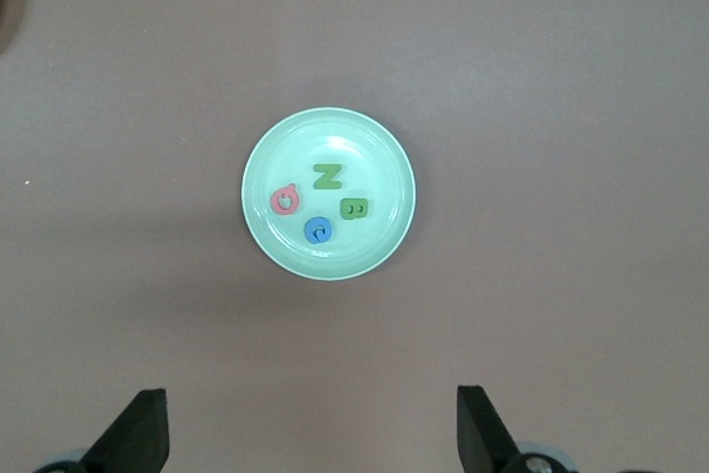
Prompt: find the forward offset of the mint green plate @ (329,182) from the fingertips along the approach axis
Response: 17 in forward.

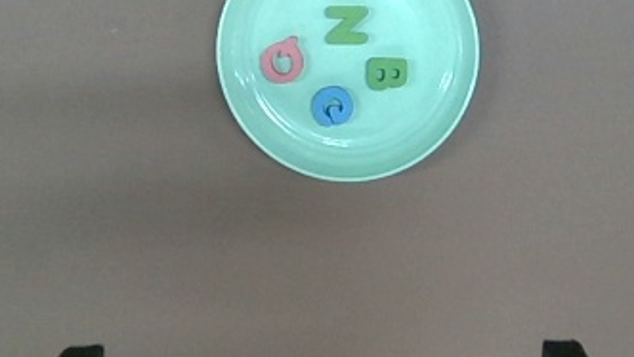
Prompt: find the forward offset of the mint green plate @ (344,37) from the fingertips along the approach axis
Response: 17 in forward.

